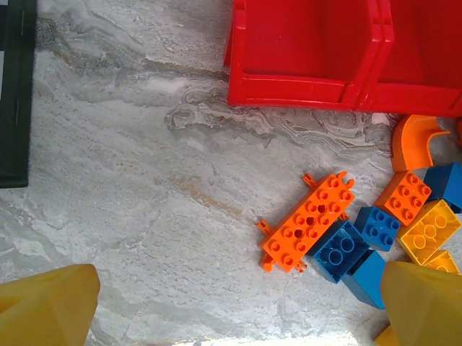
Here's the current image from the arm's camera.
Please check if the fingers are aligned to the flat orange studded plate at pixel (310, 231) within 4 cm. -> No
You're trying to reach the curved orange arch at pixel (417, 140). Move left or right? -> I'm going with right.
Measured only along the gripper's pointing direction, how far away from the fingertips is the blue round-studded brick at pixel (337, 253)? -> About 12.6 cm along the axis.
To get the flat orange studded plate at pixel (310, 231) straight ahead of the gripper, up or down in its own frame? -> In the end effector's frame, pointing straight at the flat orange studded plate at pixel (310, 231) requires the gripper to move down.
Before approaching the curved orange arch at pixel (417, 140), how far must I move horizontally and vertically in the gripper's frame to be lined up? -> The sideways and vertical offset from the gripper's axis to the curved orange arch at pixel (417, 140) is 18.6 cm to the right and 2.3 cm down.
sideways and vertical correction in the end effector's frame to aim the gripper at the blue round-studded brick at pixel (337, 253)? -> To line the gripper up with the blue round-studded brick at pixel (337, 253) in its own frame, it should move 8.8 cm to the right and 9.8 cm down.
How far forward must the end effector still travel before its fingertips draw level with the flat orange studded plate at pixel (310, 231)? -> 13.1 cm ahead.
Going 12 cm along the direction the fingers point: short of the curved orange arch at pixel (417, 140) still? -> Yes
